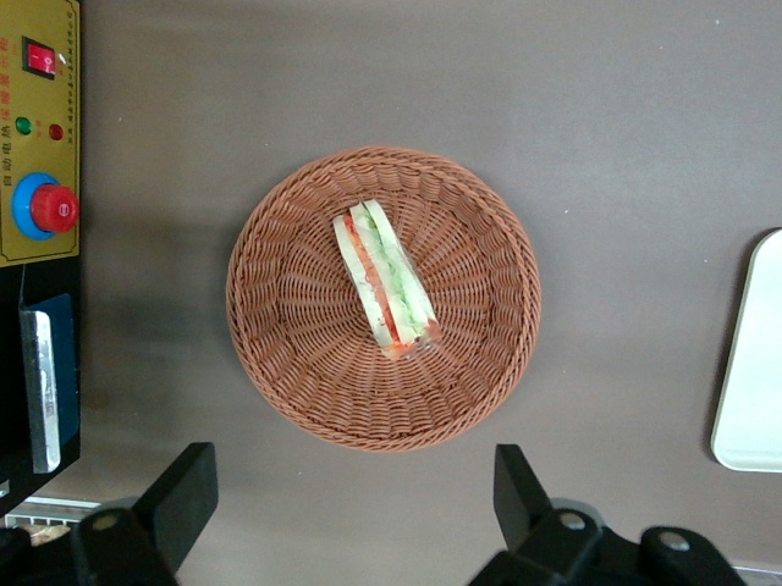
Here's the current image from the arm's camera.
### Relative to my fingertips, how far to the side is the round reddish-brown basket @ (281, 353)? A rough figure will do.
left: 4 inches

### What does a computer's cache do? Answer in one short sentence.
A cache keeps recently or frequently used data close at hand so it can be accessed faster.

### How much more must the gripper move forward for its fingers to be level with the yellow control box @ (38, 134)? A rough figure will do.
11 inches

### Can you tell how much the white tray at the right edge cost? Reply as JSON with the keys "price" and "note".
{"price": null, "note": "I can't tell the price from a photo."}

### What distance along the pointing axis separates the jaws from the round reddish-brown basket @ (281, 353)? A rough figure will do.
13 inches

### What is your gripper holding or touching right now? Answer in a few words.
Nothing; it's empty.

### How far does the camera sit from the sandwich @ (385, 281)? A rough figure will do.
16 inches

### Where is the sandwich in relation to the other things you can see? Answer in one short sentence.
The sandwich is in the round wicker basket.

